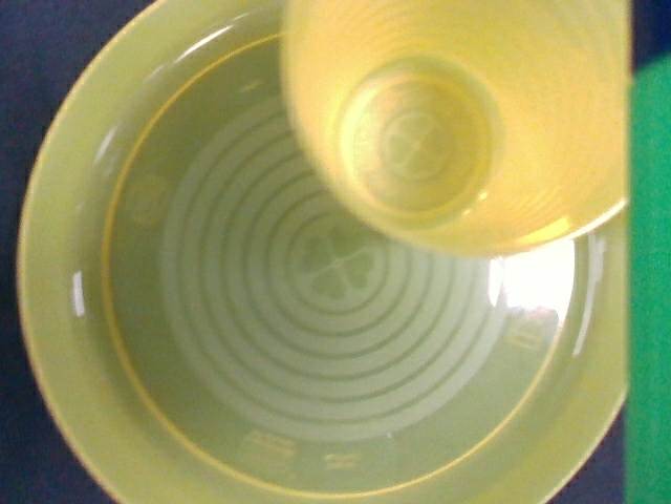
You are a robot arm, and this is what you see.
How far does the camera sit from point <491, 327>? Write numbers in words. twenty-one centimetres
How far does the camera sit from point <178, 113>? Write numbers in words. twenty centimetres
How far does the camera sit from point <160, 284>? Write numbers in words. twenty-one centimetres
